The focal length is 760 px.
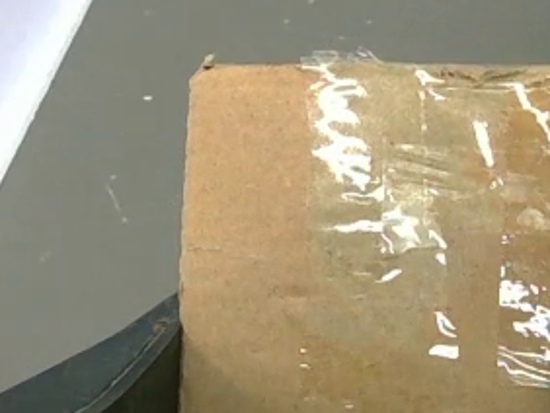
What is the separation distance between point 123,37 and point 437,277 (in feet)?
1.790

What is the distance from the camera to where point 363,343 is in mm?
107

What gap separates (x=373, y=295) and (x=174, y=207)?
0.421 meters

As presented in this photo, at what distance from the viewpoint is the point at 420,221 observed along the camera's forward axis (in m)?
0.109

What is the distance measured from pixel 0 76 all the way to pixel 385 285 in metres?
0.611

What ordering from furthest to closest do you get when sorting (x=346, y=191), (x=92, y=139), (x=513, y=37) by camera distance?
(x=92, y=139) > (x=513, y=37) > (x=346, y=191)

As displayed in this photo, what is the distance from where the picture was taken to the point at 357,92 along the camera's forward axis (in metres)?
0.115

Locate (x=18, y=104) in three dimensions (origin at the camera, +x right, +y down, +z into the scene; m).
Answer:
(-0.209, -0.085, 0.663)

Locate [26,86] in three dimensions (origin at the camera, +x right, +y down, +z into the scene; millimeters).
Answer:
(-204, -100, 664)

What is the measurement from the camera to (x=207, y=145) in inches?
4.60

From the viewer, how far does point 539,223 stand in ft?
0.349

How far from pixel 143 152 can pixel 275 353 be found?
0.461 m

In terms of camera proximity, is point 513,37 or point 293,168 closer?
point 293,168

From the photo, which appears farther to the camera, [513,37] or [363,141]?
[513,37]

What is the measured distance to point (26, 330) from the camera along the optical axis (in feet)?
1.873

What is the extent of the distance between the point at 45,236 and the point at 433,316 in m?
0.522

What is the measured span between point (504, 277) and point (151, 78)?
1.641 ft

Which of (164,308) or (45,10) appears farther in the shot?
(45,10)

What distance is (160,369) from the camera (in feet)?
0.344

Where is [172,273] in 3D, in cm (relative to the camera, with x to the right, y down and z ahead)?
(-6.4, 4.3, 50.3)

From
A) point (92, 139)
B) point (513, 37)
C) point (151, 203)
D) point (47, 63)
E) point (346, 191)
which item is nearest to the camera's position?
point (346, 191)

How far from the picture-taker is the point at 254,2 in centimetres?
53.8

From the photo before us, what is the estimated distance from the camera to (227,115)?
0.117 m
